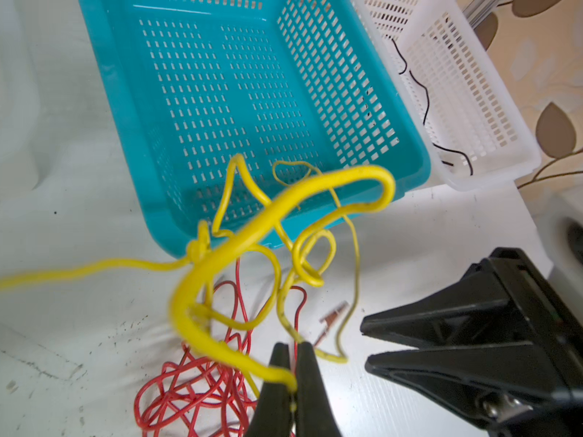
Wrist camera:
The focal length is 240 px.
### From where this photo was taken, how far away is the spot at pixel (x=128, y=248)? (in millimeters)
Roughly 216 millimeters

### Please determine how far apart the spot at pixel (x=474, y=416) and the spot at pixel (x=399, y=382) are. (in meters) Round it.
Roughly 0.04 meters

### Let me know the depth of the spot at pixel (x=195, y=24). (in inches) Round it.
Roughly 13 inches

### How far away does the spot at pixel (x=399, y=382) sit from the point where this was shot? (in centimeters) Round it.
Roughly 14 centimeters

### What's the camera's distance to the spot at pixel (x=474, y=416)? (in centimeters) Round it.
Roughly 13 centimeters

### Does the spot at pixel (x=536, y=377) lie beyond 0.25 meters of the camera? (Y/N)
N

